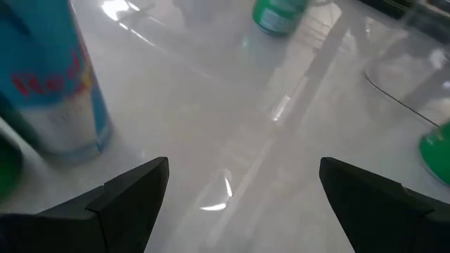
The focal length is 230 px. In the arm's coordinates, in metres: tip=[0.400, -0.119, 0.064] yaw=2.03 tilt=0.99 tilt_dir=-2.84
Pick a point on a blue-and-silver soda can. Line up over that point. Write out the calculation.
Blue-and-silver soda can: at (52, 104)
Spot straight below the gripper: (219, 208)
Gap right in the image ~ -0.096 m
Gap up in the image ~ 0.024 m
Image right, in the arm's axes = (cos(yaw), sin(yaw)) = (cos(2.03), sin(2.03)) = (-0.443, 0.896)
Image up, in the arm's axes = (-sin(yaw), cos(yaw)) = (-0.896, -0.443)
Move = gap right * image right + gap up * image up = -0.096 * (-0.443, 0.896) + 0.024 * (-0.896, -0.443) = (0.021, -0.097) m
Goal = tip + move = (0.400, -0.119) + (0.021, -0.097) = (0.421, -0.216) m
Distance to move = sqrt(0.021**2 + (-0.097)**2) = 0.099 m
Lined up already (within 0.02 m)? 0.099 >= 0.02, so no
